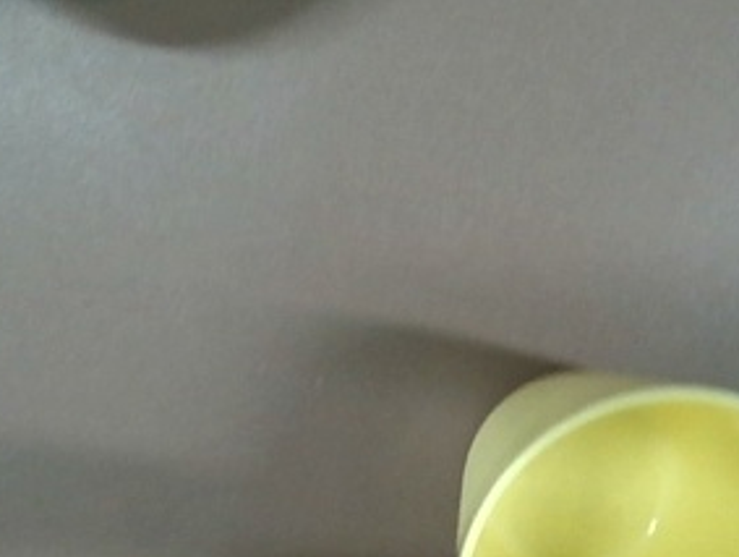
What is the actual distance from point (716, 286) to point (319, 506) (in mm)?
114

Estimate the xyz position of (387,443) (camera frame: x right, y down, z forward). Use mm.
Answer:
(5, 41, 251)

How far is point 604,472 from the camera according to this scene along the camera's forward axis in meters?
0.249

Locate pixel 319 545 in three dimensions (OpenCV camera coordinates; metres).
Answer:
(-0.013, 0.068, 0.253)

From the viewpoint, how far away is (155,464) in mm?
251

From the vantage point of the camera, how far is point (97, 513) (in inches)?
9.91

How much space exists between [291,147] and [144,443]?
0.264 feet

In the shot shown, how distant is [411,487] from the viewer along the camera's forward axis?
0.827 ft

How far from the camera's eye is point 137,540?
252 mm

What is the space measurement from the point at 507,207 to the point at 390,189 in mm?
29

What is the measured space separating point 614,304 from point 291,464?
0.090 meters

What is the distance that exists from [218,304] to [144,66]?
58mm

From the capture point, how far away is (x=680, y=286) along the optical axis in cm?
24.9

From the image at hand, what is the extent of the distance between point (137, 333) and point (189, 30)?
72mm

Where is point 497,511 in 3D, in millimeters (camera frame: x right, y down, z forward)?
(32, 59, 249)

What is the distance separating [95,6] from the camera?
24.5 centimetres

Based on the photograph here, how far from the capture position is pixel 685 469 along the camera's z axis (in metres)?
0.239

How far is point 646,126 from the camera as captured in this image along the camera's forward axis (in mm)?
247
